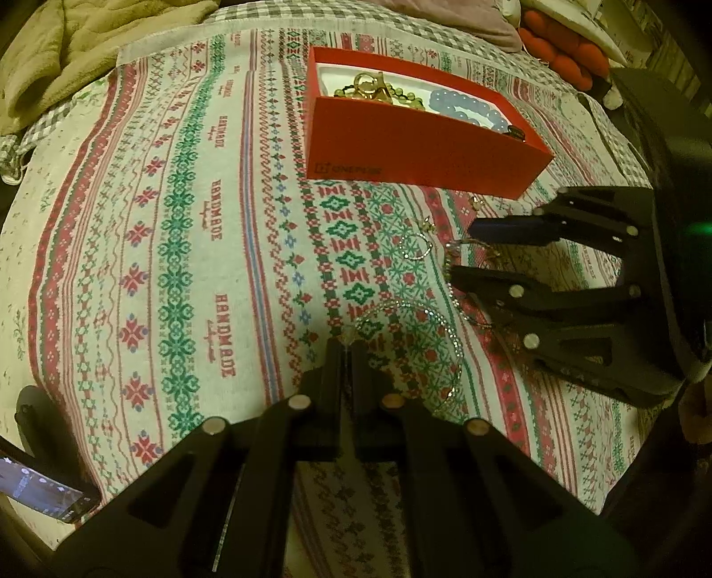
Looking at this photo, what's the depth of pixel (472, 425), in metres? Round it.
0.06 m.
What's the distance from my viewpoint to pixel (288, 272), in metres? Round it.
0.13 m.
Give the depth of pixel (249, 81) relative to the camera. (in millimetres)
187 mm.
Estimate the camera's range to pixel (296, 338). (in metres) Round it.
0.12 m.
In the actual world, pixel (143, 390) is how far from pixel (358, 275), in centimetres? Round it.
12 cm.
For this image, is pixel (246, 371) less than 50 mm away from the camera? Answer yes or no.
No.
